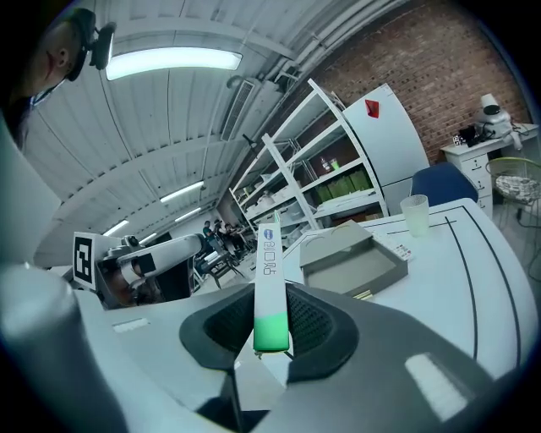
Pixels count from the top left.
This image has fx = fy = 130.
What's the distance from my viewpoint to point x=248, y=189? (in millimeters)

2891 mm

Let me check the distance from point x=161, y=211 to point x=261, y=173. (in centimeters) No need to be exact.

361 cm

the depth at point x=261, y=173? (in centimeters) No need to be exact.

301 cm

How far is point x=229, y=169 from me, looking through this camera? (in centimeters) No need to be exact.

404 cm

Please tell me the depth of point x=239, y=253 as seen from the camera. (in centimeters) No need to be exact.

379 cm

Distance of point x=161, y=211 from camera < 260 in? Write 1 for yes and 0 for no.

1

